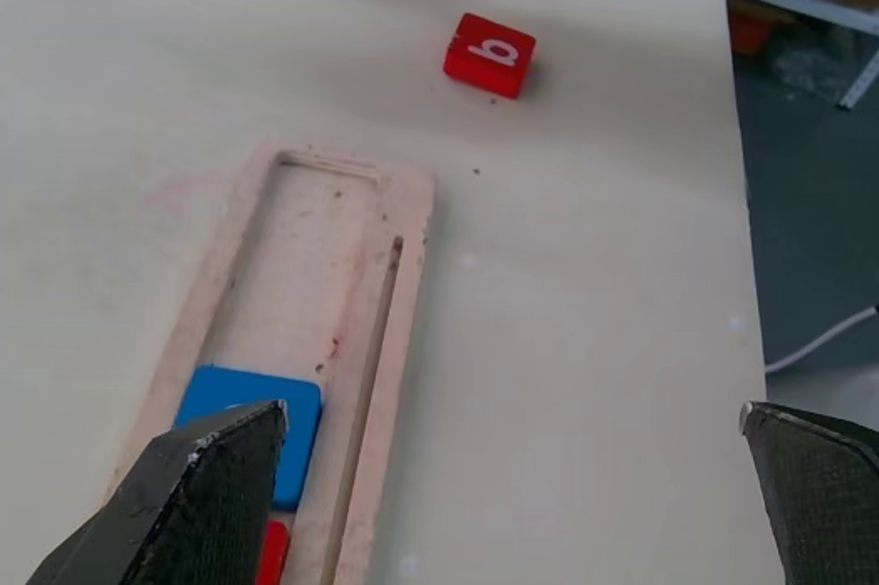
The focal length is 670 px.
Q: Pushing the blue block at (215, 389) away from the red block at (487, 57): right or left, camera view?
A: Left.
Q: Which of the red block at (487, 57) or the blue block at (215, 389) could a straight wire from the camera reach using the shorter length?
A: The blue block.
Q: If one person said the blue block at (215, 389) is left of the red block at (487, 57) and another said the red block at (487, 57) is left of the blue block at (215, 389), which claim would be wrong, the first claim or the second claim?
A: The second claim.
